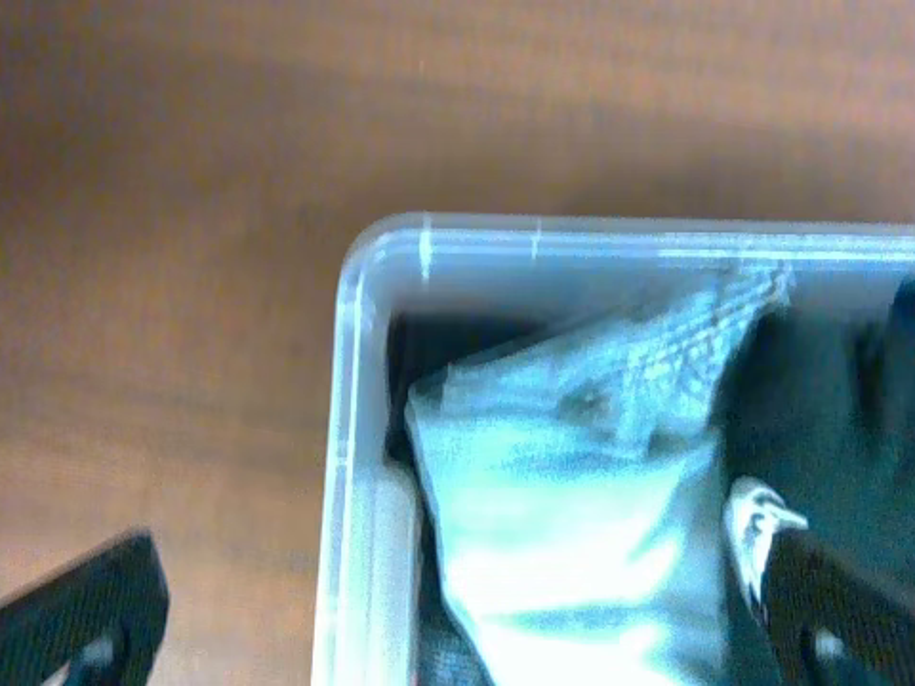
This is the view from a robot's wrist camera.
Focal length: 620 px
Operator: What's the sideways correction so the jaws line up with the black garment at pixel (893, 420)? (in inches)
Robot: 6 inches right.
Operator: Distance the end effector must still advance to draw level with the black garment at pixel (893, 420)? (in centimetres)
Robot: 11 centimetres.
